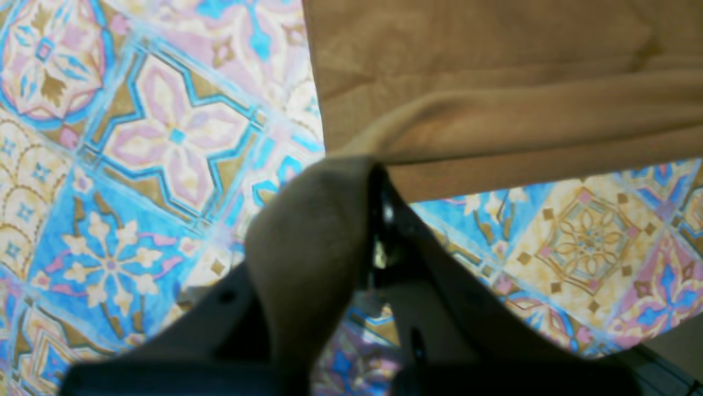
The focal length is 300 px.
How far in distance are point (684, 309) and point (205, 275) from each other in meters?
0.349

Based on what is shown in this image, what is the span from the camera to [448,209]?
194 mm

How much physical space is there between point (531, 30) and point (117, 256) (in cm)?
29.1

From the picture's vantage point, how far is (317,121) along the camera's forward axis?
18.5 cm

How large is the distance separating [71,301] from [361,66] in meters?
0.239

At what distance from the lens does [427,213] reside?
0.191m

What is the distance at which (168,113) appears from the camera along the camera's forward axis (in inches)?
7.09

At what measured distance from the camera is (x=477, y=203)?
0.197m

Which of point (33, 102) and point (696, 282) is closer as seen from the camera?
point (33, 102)

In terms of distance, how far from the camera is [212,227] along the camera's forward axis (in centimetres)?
19.0

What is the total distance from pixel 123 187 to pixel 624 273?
34.7 centimetres

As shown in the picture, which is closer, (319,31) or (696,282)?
(319,31)

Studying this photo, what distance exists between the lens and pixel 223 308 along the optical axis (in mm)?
63

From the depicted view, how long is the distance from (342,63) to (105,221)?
17.9 cm

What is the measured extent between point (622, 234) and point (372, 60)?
0.697ft

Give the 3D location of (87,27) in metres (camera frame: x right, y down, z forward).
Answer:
(-0.157, -0.101, 0.170)

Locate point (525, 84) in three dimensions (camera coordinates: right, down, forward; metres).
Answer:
(0.100, -0.069, 0.176)

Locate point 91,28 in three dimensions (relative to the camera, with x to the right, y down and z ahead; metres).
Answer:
(-0.154, -0.100, 0.171)

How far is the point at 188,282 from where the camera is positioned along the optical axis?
19.4 centimetres

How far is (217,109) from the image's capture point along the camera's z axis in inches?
7.13
